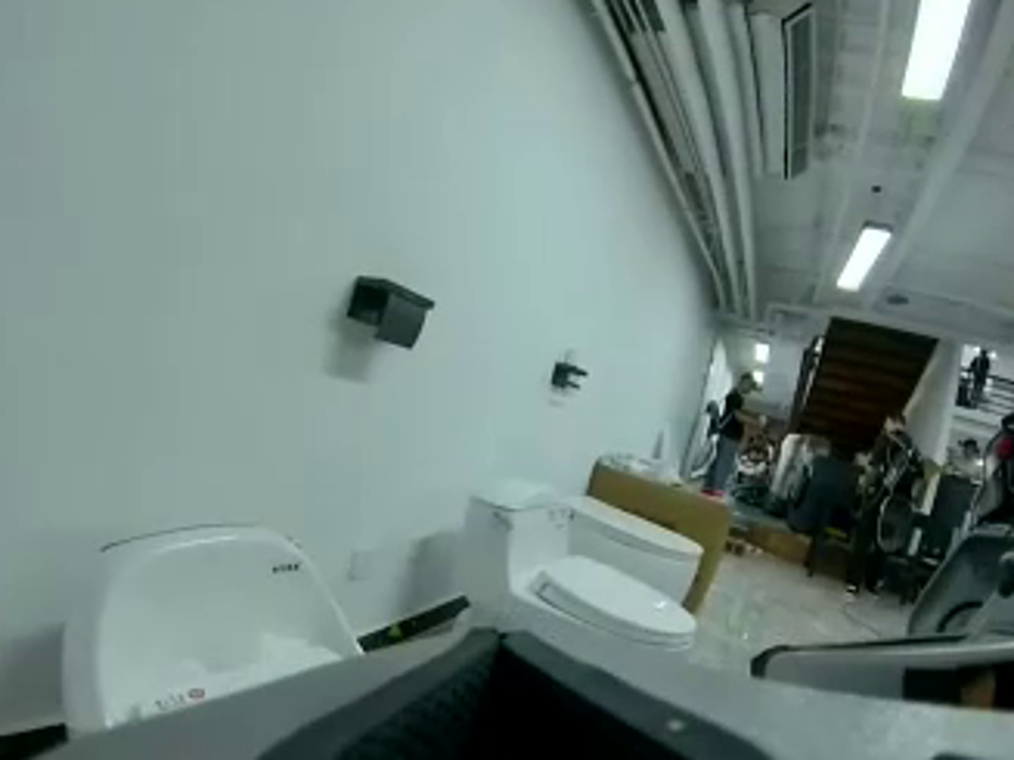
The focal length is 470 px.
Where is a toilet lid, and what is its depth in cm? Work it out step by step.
Location: (581, 590)
Edges: (541, 567), (688, 641)
Apparent span = √((688 − 541)² + (641 − 567)²) = 165 px
True span ≈ 43.3 cm
Distance from the camera = focal length × true span / apparent span = 470 × 43.3 / 165 = 123.3 cm
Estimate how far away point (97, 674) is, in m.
0.39
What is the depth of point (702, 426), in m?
4.74
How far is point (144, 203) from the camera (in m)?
0.62
